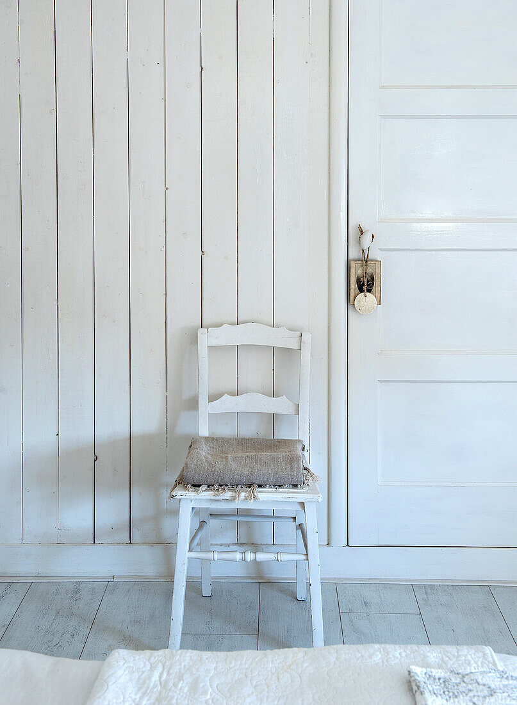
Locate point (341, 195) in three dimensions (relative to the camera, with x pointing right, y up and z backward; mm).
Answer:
(278, 530, -1941)

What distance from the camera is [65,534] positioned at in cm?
203

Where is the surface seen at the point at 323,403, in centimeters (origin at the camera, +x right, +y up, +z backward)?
(23, -18, -200)

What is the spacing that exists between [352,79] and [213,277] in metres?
0.81

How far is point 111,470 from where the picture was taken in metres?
2.03

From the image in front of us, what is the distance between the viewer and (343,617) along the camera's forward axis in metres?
1.78

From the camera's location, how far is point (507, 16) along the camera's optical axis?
74.7 inches

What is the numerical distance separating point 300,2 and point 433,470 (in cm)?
163

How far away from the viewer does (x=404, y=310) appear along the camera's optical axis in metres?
1.98

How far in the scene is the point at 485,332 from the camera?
1980mm

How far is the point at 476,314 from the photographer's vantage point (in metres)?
1.98

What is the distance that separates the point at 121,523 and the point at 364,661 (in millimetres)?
1407

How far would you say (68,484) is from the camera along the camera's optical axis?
2.03 meters

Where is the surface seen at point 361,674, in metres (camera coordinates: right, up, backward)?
(0.13, -0.42, -0.75)

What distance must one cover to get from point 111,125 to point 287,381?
105cm

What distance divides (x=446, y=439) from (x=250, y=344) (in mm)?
757

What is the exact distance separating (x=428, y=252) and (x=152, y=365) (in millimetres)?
1025

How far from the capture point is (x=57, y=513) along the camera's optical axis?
2027 mm
